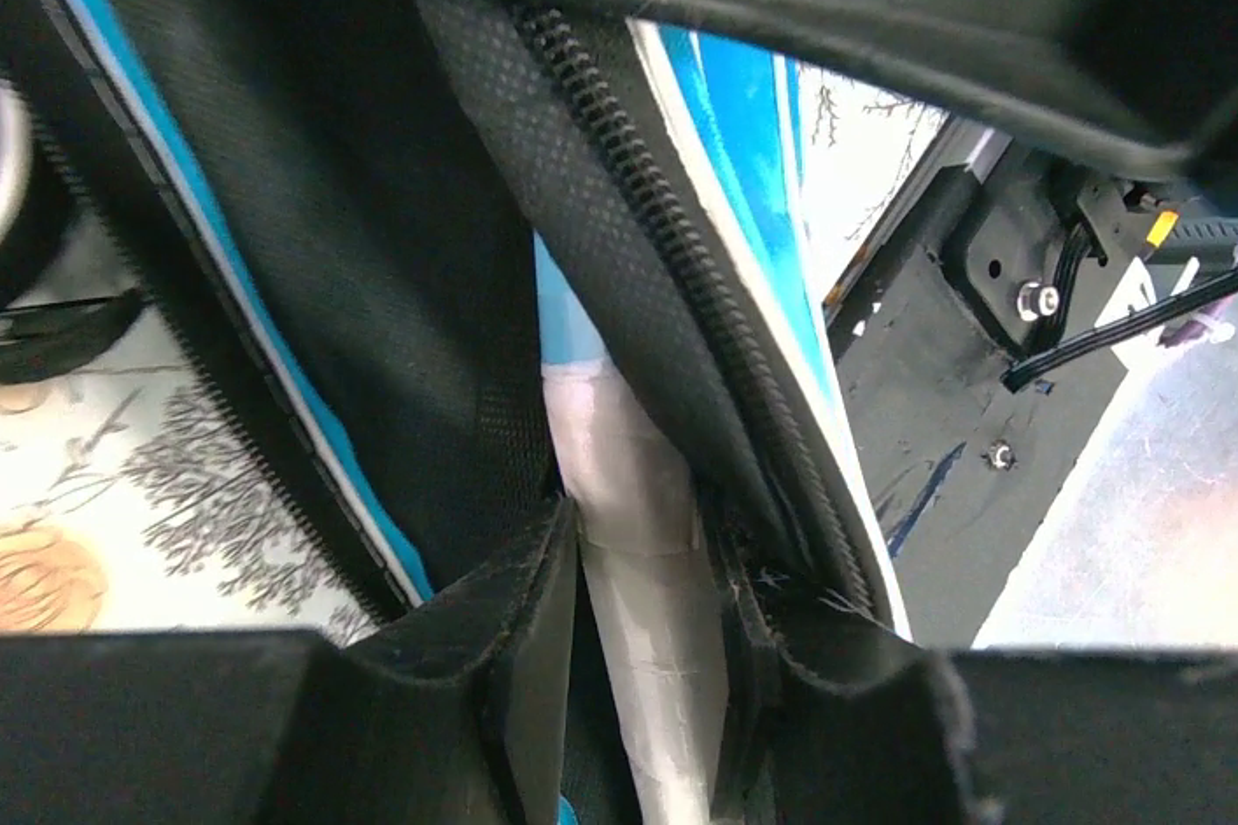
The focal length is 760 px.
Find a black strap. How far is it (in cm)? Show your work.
Position in the image: (25, 344)
Endpoints: (23, 306), (34, 382)
Apparent size = √((34 - 23)² + (382 - 306)²) = 77 px
Real size ≈ 1.4 cm
Distance from the camera = focal length · real size / apparent size = 760 · 1.4 / 77 = 13.8 cm
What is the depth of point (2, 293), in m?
0.14
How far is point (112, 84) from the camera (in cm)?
13.0
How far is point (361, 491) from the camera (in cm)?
16.6
